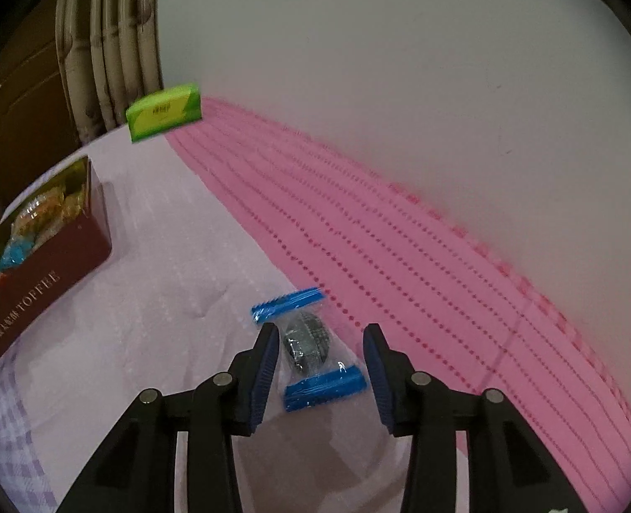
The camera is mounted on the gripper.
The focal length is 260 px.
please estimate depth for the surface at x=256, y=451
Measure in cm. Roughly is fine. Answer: 10 centimetres
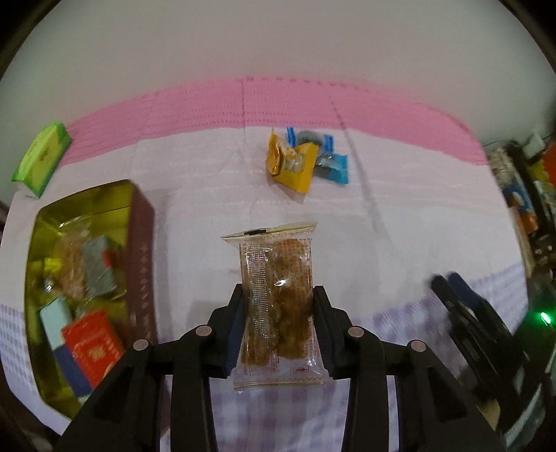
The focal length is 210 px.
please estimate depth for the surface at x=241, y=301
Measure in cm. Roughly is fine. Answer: 10 centimetres
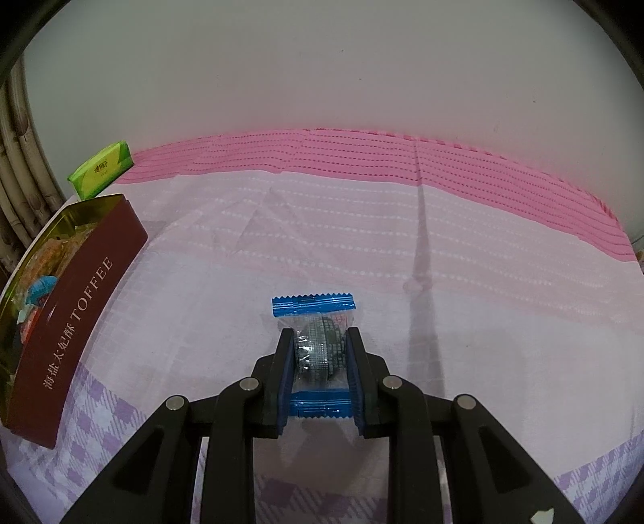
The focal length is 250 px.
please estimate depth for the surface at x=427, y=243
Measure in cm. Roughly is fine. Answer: 17 centimetres
